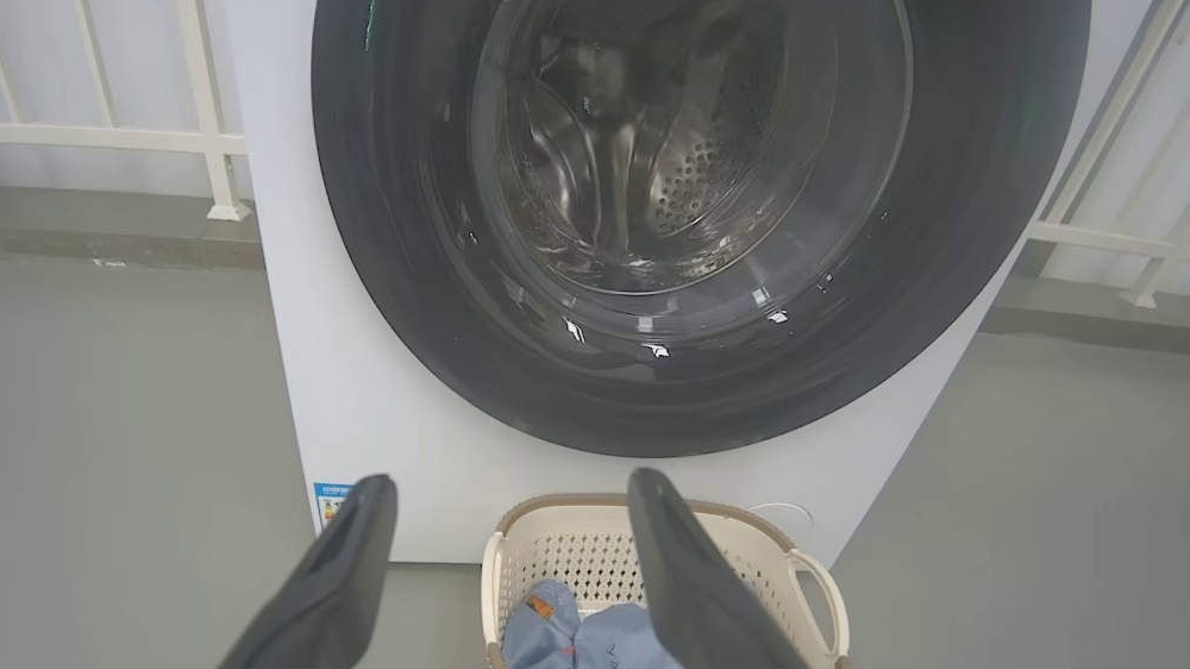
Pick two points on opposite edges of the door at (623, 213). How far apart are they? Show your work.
Real size ≈ 45.1 cm
Opposite edges: (332, 213), (1032, 213)
Apparent size = 1032 − 332 = 700 px
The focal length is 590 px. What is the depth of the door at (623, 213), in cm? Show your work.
Depth = focal length × real size / apparent size = 590 × 45.1 / 700 = 38.0 cm
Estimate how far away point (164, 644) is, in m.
0.525
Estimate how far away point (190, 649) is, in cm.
52.3
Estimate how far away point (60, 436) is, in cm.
72.1
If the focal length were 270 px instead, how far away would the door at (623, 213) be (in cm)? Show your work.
Depth = focal length × real size / apparent size = 270 × 45.1 / 700 = 17.4 cm
